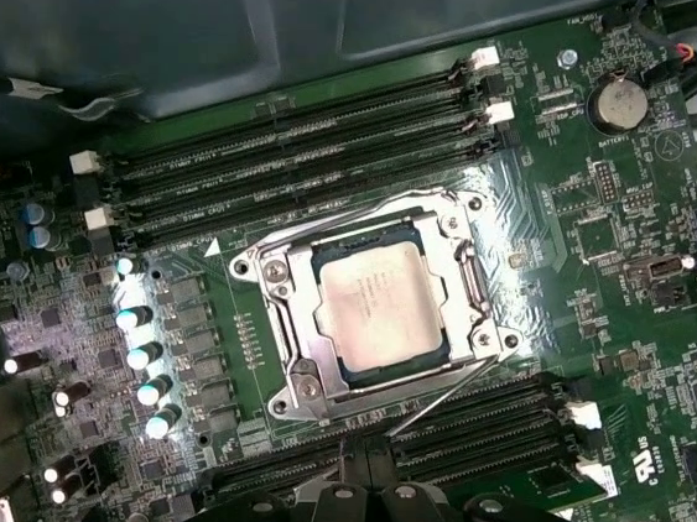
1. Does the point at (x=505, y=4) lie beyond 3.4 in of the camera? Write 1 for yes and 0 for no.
1
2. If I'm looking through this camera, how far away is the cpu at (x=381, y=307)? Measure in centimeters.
Roughly 18.3 cm
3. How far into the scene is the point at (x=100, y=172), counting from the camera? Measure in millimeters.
Roughly 174 mm
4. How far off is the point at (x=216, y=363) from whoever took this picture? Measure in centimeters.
Roughly 17.9 cm
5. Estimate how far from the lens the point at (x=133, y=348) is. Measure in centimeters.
Roughly 18.4 cm
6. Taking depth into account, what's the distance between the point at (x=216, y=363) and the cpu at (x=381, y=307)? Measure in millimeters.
Roughly 65 mm
